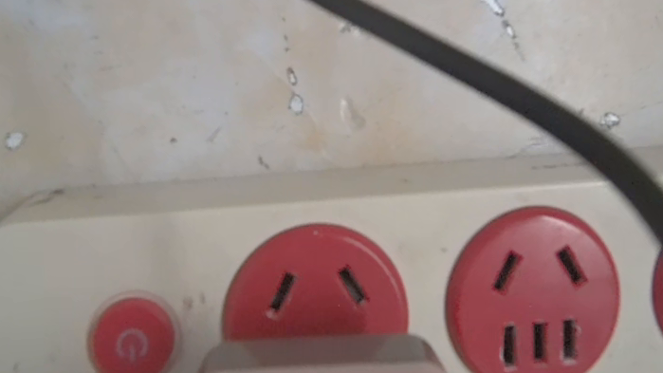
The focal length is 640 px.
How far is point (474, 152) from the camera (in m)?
0.152
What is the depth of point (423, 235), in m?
0.124
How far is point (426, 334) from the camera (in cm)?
12.5
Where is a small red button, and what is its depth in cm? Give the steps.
Position in the image: (131, 333)
Edges: (89, 341), (175, 341)
Span in the image = 175 - 89 = 86 px
Real span ≈ 1.6 cm
Depth = focal length · real span / span in the image = 640 · 1.6 / 86 = 11.9 cm
